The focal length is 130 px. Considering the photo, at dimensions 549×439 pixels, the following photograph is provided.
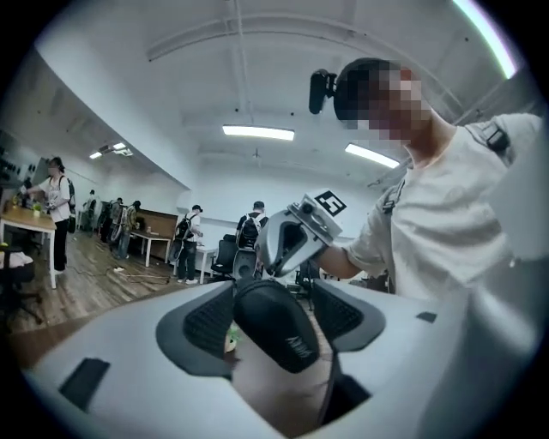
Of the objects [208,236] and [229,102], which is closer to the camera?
[229,102]

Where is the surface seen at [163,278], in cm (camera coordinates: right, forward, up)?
(-227.5, 206.7, -123.6)

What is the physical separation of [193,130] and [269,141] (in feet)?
5.843

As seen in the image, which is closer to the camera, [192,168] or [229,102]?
[229,102]

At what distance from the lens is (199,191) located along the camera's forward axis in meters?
3.175

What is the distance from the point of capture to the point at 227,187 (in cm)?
322.0

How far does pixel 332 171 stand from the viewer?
3.157 metres

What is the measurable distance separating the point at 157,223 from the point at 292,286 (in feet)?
13.588

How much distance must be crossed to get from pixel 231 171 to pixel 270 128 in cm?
183.9

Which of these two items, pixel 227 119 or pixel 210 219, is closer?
pixel 227 119

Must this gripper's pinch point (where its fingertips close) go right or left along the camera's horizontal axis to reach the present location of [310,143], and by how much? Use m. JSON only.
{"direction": "right", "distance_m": 0.813}

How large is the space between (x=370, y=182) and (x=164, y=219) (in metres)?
6.113

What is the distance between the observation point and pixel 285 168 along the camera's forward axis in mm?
3330

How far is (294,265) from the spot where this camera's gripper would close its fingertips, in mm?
51

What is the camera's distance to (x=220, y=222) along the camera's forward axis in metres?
3.135

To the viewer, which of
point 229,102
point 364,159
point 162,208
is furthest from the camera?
point 162,208

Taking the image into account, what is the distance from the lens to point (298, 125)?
2.222 m

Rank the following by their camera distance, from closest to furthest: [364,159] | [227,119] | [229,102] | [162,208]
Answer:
[229,102] → [227,119] → [364,159] → [162,208]

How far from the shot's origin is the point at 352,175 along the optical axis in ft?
10.371

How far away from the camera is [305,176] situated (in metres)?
3.302

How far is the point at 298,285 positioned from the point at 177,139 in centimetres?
410.7

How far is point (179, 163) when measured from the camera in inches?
95.07

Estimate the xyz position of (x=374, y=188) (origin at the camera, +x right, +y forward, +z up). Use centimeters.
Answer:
(304.2, 327.1, 92.2)

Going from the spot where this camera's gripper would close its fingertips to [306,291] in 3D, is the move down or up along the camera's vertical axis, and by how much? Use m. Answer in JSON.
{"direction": "down", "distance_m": 1.516}

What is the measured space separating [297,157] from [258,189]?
127.9 centimetres

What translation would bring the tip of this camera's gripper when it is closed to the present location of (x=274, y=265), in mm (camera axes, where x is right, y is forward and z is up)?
(-6, 37, -2)

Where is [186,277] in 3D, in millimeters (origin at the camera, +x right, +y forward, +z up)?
(-1798, 2264, -1220)
